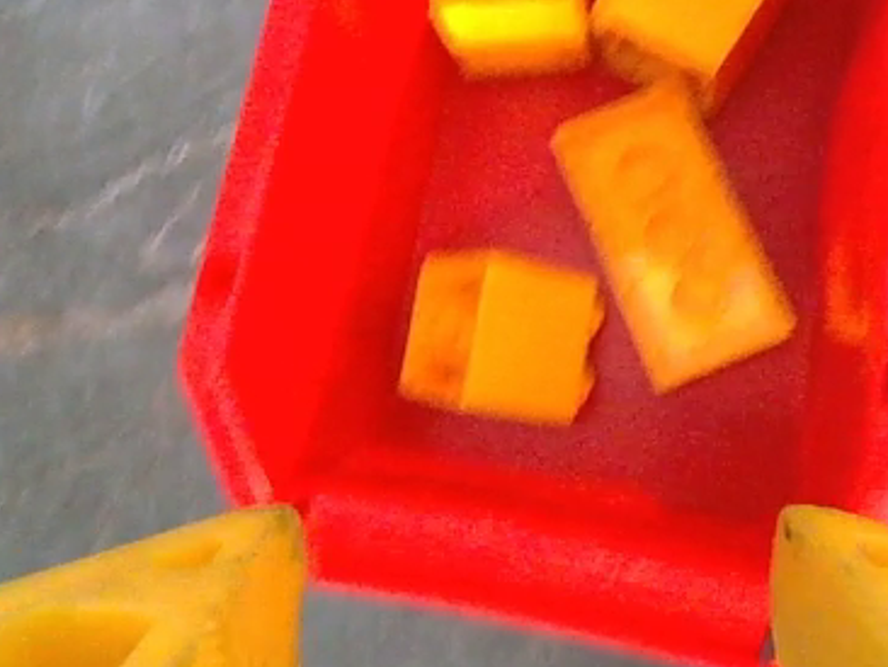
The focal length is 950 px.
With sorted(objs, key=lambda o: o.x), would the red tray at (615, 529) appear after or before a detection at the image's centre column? After.
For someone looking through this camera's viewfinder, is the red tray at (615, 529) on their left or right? Right.
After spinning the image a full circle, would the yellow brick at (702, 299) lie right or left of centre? Right.
